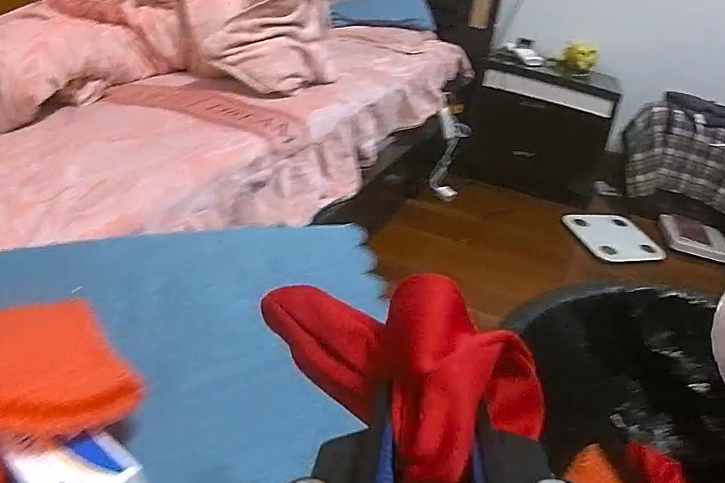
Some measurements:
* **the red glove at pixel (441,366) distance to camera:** 0.104 m
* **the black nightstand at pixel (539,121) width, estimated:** 0.503 m
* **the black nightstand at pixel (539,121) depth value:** 1.736 m
